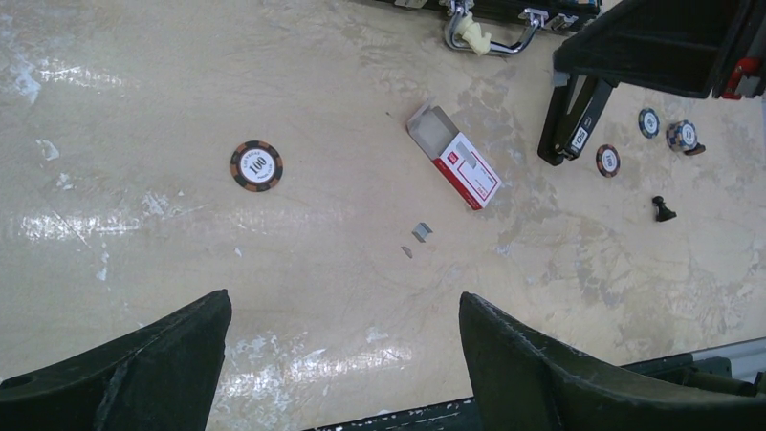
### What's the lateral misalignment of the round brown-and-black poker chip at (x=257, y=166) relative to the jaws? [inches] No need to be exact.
Left: 3 inches.

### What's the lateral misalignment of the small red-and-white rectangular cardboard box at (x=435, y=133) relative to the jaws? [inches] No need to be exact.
Right: 3 inches.

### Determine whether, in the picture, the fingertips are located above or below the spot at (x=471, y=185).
Below.

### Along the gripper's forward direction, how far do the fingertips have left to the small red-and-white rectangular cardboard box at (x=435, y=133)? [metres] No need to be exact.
0.25 metres.

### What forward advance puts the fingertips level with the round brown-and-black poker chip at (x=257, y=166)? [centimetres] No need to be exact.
17 centimetres.

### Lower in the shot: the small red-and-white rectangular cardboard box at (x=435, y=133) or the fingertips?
The fingertips.

